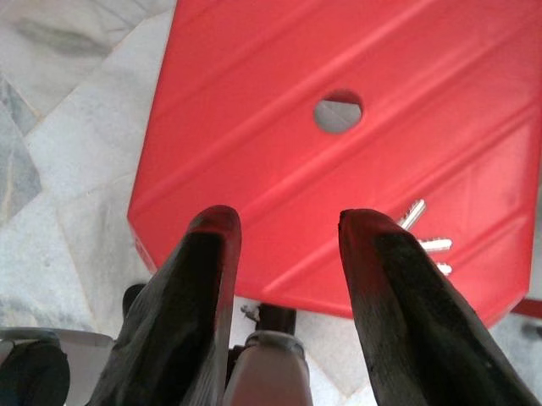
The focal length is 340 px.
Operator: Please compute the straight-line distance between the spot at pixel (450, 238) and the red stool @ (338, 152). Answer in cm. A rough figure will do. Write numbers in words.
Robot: nine centimetres
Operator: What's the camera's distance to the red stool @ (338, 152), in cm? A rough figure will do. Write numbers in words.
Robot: twenty-two centimetres
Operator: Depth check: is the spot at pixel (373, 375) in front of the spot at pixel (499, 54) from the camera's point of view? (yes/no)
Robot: yes
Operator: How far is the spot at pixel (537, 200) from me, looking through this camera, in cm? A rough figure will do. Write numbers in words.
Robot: twenty-one centimetres
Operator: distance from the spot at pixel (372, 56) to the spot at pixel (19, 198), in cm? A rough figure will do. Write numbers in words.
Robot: seventy-eight centimetres
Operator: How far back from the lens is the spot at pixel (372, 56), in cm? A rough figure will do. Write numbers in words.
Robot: twenty-three centimetres
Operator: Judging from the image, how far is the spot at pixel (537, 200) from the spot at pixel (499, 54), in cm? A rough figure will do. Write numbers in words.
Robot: ten centimetres
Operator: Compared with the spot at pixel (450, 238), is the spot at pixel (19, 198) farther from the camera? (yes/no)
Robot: yes
